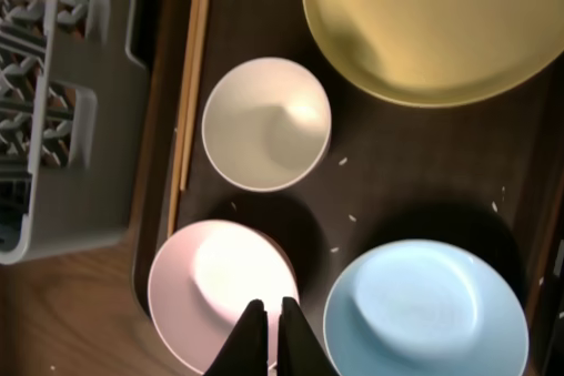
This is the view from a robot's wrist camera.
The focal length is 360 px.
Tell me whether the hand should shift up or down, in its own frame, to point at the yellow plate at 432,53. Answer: up
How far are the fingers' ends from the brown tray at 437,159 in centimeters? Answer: 21.4 centimeters
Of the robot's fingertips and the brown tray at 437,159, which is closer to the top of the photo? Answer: the brown tray at 437,159
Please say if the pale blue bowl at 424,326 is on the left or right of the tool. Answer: right
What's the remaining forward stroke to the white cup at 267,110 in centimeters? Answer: 20.8 centimeters
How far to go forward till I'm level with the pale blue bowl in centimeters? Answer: 13.1 centimeters
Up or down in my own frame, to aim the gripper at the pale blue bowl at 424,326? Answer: down
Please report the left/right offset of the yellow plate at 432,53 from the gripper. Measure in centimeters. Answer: right by 11.5 centimeters
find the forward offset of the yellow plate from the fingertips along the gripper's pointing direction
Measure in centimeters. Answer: 20.2 centimeters
